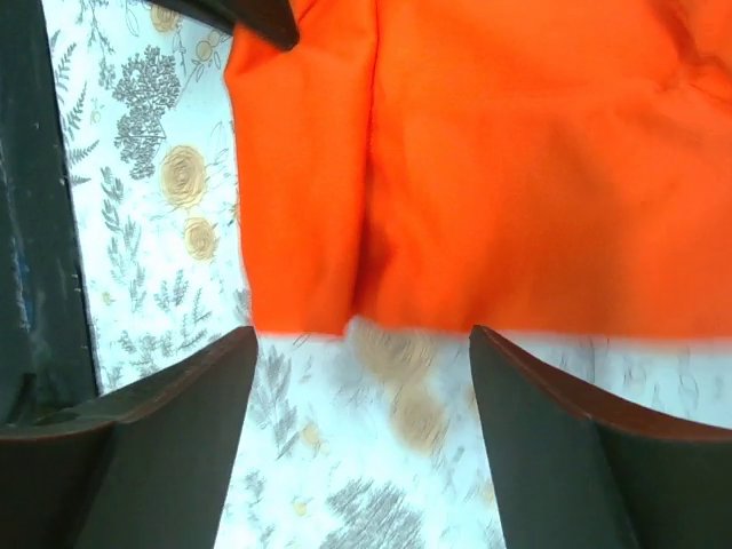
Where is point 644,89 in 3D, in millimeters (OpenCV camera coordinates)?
(110, -75, 176)

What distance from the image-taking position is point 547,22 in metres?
0.190

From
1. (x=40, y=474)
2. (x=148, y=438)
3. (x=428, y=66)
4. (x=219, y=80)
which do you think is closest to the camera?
(x=40, y=474)

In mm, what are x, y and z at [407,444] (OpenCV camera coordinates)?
(22, 87, 238)

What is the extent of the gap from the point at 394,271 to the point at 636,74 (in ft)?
0.429

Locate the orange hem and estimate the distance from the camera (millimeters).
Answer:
(515, 172), 196 millimeters

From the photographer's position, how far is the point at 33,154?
34.3 cm

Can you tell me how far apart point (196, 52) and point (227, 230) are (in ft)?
0.367

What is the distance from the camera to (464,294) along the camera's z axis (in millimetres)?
210

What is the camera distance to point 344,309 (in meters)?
0.222

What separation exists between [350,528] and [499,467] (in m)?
0.173

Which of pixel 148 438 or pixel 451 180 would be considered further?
pixel 451 180

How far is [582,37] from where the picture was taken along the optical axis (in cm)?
18.5

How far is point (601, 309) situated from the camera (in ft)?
0.629

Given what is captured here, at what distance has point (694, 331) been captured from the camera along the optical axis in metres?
0.180

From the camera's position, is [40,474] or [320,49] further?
[320,49]

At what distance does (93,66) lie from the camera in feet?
1.017

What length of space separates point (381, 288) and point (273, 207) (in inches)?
2.63
